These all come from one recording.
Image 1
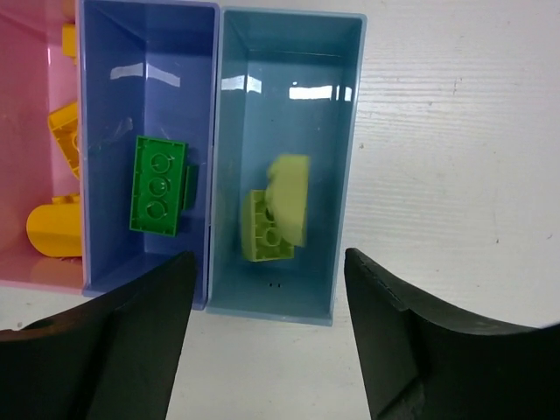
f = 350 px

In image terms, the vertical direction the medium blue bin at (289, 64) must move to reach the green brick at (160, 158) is down.
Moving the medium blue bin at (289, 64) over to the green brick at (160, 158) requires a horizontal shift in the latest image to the left.
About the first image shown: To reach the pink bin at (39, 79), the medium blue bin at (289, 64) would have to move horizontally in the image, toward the left.
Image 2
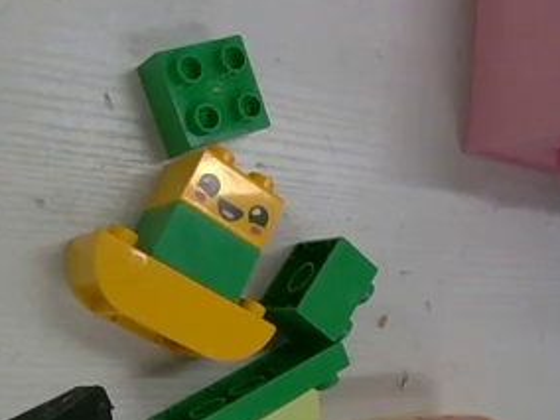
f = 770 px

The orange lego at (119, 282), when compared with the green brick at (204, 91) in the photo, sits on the left.
